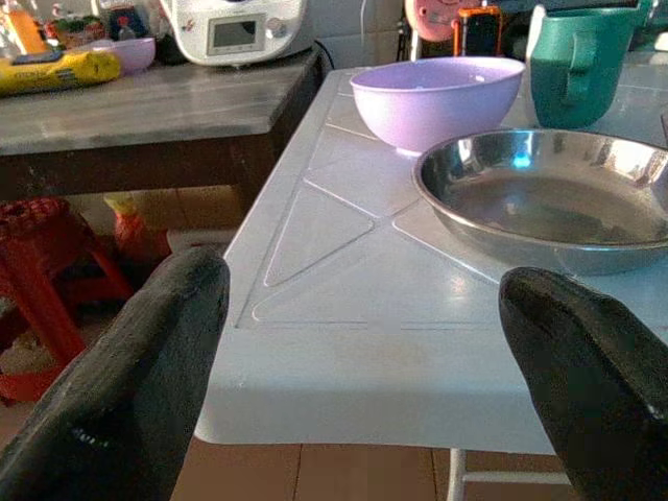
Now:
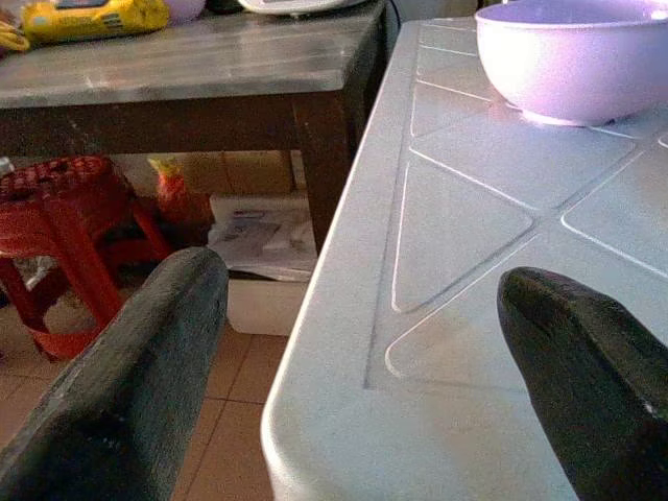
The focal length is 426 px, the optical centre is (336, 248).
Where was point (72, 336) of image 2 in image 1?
[30, 375]
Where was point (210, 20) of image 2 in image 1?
[159, 71]
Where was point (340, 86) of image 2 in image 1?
[267, 130]
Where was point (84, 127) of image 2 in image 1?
[40, 173]
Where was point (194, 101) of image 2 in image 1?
[142, 146]
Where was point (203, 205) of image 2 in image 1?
[160, 240]
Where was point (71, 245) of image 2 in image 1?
[28, 285]
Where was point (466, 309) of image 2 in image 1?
[310, 281]
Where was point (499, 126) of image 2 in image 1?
[375, 159]
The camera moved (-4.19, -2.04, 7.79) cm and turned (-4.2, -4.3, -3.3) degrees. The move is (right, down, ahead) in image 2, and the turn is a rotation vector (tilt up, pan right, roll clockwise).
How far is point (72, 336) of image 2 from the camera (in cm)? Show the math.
Match in image 1: (30, 375)
Lens distortion: small
With the camera's turn undone = (30, 375) rotated by (4.2, 4.3, 3.3) degrees = (75, 321)
Shift in y = 321 − 336 = -15 px
Pixels from centre = 321 − 248 = 73 px
Depth = (focal length × move down − pixels from centre × move ahead) / shift = (426 × (-2.04) − 73 × 7.79) / (-15) = (-869.04 − 568.67) / (-15) = -1437.71 / (-15) = 95.8 cm
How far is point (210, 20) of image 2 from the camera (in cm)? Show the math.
Match in image 1: (159, 71)
Lens distortion: small
With the camera's turn undone = (159, 71) rotated by (4.2, 4.3, 3.3) degrees = (201, 29)
Shift in x = 201 − 210 = -9 px, too small to triangulate
Estimated depth ≈ 86.2 cm
